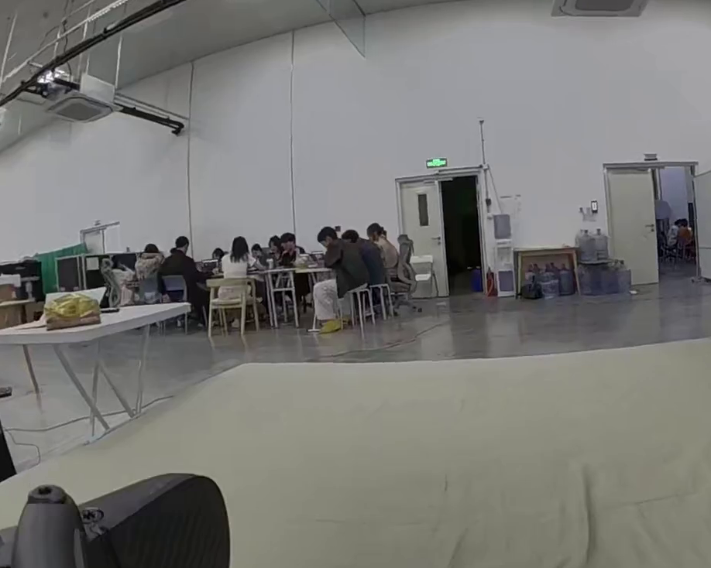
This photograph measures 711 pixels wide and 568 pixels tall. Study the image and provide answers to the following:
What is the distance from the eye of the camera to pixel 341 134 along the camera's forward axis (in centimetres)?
775.5

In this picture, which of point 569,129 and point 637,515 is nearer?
point 637,515

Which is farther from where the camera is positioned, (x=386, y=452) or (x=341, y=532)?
(x=386, y=452)

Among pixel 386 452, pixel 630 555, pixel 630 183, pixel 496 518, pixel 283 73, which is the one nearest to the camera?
pixel 630 555

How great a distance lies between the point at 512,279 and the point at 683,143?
396.1 cm

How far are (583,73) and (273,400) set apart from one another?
7631 millimetres

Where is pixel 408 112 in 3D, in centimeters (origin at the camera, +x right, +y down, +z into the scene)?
(82.8, -301.2, 734.5)

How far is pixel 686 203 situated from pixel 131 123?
38.956 ft

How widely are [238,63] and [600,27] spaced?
23.239ft

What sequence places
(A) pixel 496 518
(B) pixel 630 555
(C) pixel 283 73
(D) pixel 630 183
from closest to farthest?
(B) pixel 630 555 → (A) pixel 496 518 → (D) pixel 630 183 → (C) pixel 283 73

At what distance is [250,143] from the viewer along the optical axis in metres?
8.31

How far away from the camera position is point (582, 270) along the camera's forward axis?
19.727 feet

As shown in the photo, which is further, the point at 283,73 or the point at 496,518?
the point at 283,73

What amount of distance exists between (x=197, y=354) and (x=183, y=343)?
37.39 inches

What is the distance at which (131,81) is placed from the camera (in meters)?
9.03

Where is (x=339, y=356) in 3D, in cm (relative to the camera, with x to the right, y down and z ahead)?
(-15.8, 65.6, 402.4)

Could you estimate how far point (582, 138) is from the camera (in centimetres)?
641.7

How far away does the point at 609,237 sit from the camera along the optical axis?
6415 millimetres

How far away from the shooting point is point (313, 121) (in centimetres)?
789.8

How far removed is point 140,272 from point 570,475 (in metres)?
6.56

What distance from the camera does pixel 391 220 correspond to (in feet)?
24.92

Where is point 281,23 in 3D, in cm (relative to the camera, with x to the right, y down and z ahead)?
(-170.3, -491.2, 759.2)

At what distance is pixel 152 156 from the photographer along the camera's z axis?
29.634ft
